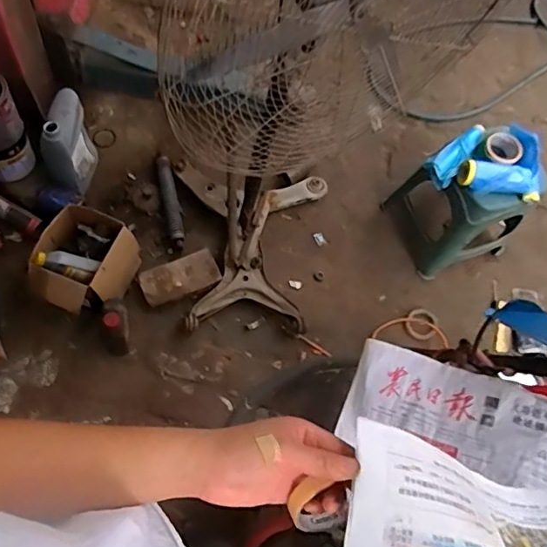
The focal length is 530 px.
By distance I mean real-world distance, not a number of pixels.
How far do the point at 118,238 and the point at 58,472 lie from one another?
3.857 ft

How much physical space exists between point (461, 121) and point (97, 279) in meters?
1.410

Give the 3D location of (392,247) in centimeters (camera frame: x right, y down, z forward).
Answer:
(37.2, -7.9, 180.1)

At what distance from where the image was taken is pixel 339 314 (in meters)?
1.653

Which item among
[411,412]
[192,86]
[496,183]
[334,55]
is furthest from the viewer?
[496,183]

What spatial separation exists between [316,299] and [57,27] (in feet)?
4.082

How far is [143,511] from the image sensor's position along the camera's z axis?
0.398 m

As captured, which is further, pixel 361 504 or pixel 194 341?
pixel 194 341

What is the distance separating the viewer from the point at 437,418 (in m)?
0.733

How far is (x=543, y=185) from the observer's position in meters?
1.509

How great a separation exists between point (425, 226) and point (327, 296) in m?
0.434

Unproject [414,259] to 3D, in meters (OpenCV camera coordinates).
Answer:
(0.435, -0.041, 1.779)

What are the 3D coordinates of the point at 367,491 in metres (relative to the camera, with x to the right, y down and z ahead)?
(0.067, 0.163, 0.400)

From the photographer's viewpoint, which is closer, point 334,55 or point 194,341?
point 334,55

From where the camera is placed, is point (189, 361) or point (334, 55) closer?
point (334, 55)

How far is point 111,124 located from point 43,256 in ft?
2.210

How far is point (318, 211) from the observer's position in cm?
180.8

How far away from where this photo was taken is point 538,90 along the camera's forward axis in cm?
213.7

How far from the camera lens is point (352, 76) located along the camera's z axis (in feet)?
3.544

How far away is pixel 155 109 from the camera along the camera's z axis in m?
1.845

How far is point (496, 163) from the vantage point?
1502 mm

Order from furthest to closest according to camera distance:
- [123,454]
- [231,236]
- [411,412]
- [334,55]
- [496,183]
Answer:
[231,236], [496,183], [334,55], [411,412], [123,454]

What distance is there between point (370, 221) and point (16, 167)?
1.140 m
